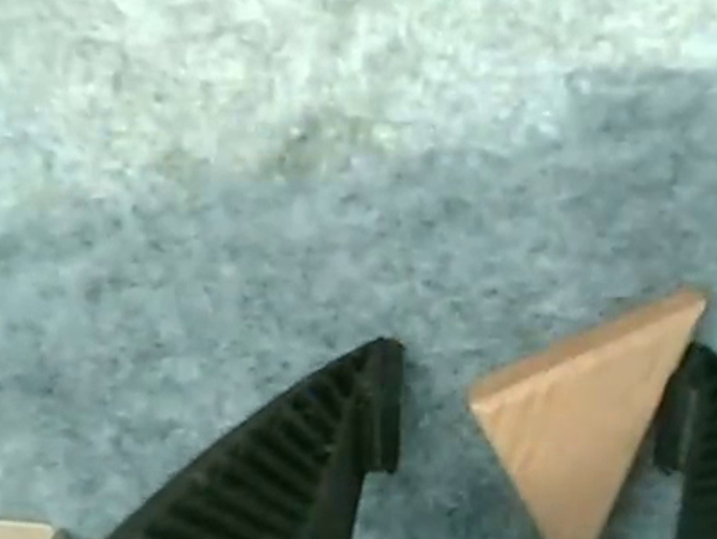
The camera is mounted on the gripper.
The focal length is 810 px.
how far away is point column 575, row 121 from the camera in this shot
0.096 m
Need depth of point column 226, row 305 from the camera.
0.115 m
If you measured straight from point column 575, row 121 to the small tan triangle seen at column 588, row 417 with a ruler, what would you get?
0.038 m
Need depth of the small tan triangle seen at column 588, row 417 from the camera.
0.103 m
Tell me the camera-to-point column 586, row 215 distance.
0.101 m
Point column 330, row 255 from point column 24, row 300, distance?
0.044 m
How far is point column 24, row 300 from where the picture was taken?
0.120 m
